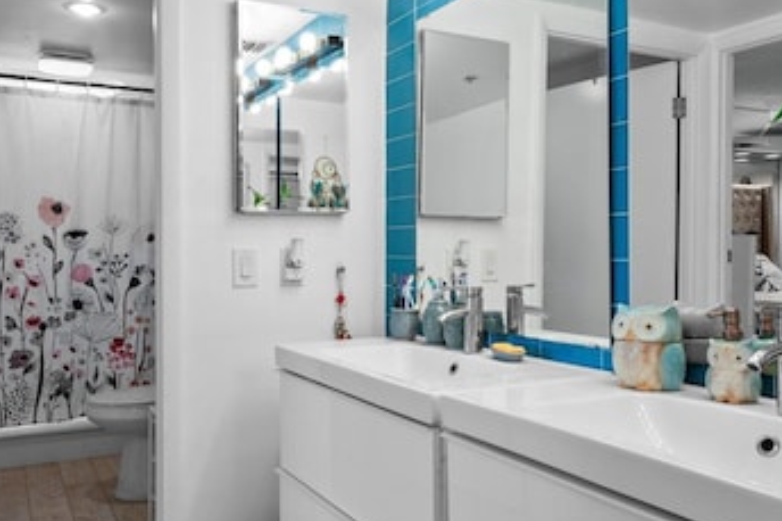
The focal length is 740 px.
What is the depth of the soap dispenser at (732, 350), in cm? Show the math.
Endpoints: (732, 307), (731, 404)
True span: about 18.6 cm
Span in the image = sqrt((732 - 731)^2 + (404 - 307)^2) = 97 px
Depth = focal length * true span / span in the image = 740 * 18.6 / 97 = 141.9 cm
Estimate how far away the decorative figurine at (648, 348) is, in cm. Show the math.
Endpoints: (648, 305), (648, 391)
True span: about 17.9 cm
Span in the image = 391 - 305 = 86 px
Depth = focal length * true span / span in the image = 740 * 17.9 / 86 = 154.0 cm
